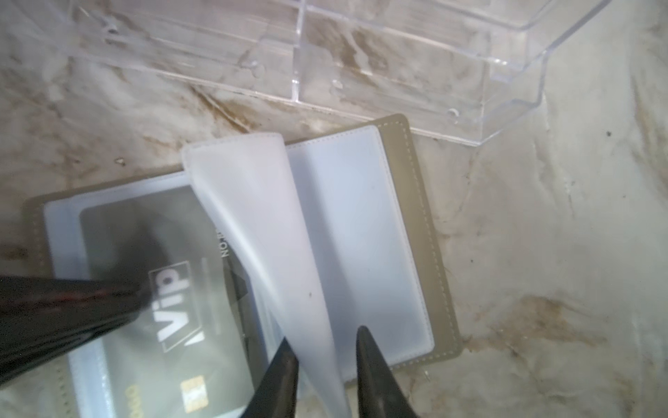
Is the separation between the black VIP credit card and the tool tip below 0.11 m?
Yes

